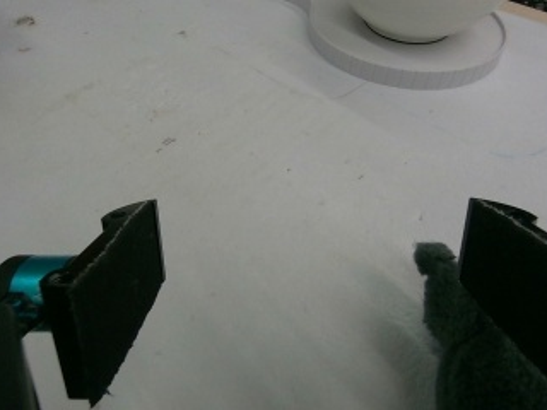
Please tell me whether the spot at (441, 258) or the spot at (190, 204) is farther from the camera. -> The spot at (190, 204)
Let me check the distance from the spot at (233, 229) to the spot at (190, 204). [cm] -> ~3.1 cm
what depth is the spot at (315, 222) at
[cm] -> ~20.6 cm
